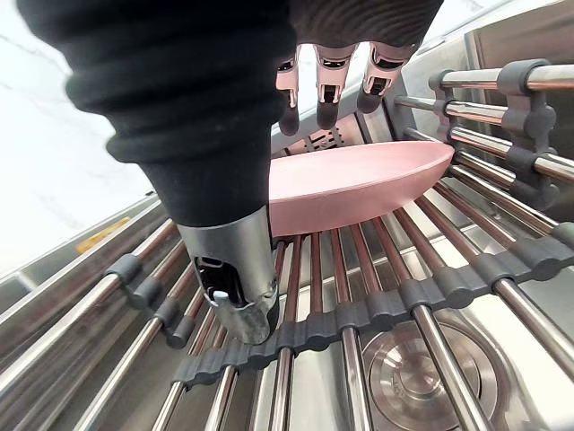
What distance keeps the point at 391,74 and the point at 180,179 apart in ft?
0.387

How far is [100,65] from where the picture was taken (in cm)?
3.7

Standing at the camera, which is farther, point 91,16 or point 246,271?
point 246,271

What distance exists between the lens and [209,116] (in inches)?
1.65

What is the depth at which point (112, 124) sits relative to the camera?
0.042 metres

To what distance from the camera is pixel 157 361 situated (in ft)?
0.370

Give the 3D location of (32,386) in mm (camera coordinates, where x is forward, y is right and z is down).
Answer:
(70, -65, 43)

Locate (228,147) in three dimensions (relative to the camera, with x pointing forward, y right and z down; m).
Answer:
(0.046, -0.009, -0.013)

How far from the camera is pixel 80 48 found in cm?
3.6

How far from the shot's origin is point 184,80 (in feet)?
0.125

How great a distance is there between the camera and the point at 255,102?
0.045m

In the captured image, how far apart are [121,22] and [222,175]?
0.94 inches

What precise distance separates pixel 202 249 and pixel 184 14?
0.124ft

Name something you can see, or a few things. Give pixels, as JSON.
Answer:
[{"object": "pink plate", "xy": [358, 180]}]

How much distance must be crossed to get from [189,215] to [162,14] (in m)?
0.031

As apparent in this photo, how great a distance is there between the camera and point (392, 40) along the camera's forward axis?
67 mm
